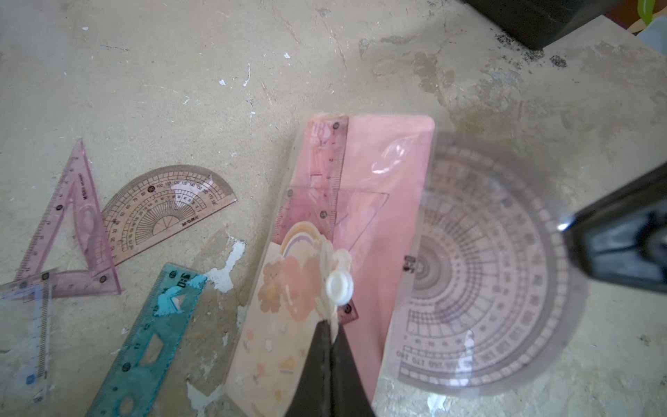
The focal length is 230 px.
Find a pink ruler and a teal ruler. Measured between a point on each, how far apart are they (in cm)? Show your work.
Pink ruler: pixel (330, 169), depth ≈ 13.8 cm
Teal ruler: pixel (151, 335), depth ≈ 14.0 cm
Difference across the image ≈ 14.2 cm
Depth difference = 14.0 - 13.8 = 0.2 cm
Distance = sqrt(difference across the image^2 + depth difference^2) = sqrt(14.2^2 + 0.2^2) = 14.2 cm
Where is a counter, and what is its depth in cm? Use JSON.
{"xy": [181, 90], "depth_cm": 21.7}
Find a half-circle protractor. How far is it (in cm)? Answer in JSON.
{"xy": [162, 209], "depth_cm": 17.1}
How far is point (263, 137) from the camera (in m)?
0.20
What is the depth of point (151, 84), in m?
0.22
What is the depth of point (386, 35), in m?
0.27
